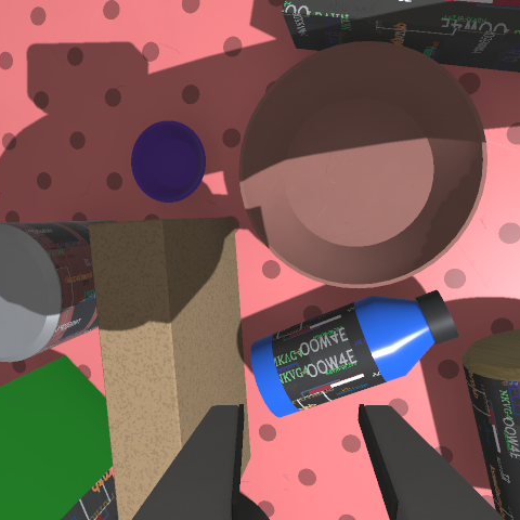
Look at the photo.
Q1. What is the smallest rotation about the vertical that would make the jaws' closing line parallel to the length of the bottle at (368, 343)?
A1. 25°.

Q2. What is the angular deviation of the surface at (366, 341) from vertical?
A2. 74°.

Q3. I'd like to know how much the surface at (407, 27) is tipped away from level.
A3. 88°.

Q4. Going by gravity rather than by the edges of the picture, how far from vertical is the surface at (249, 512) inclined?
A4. 12°.

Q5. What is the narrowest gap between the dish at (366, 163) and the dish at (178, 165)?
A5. 38 mm.

